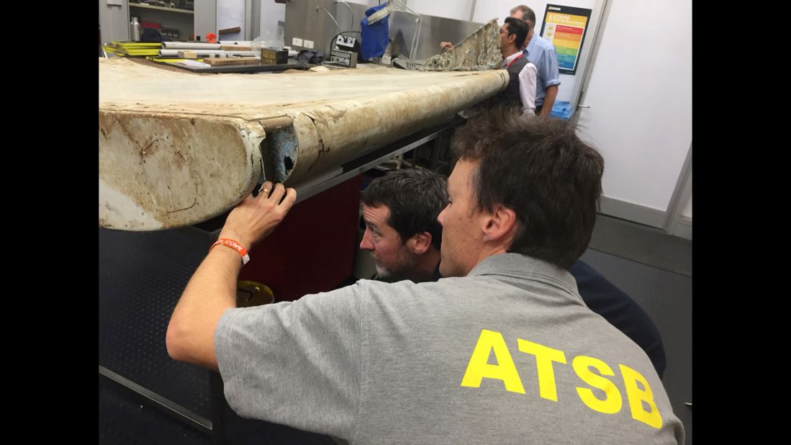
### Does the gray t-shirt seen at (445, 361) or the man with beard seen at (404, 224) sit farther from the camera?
My answer is the man with beard.

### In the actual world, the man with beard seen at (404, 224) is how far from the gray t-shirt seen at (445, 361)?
I'd say 0.552m.

